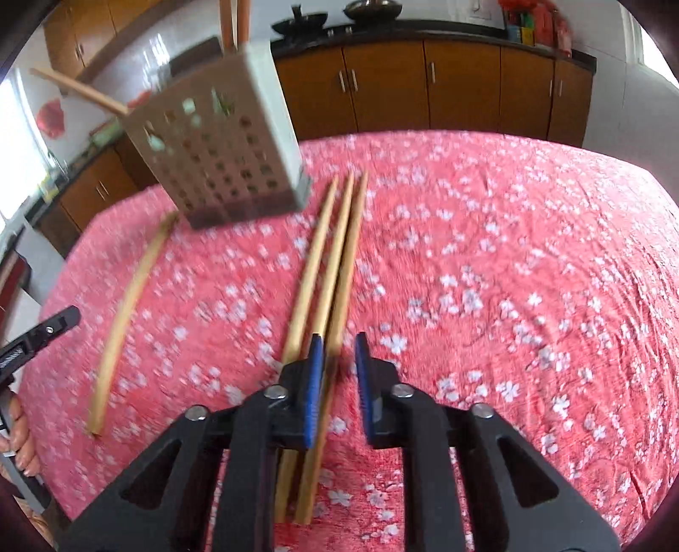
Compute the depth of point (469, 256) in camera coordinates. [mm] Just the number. 157
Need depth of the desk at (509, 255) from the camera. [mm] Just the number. 150
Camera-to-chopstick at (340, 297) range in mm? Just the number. 153
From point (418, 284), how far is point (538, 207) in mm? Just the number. 144
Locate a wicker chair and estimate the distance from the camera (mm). not in this picture
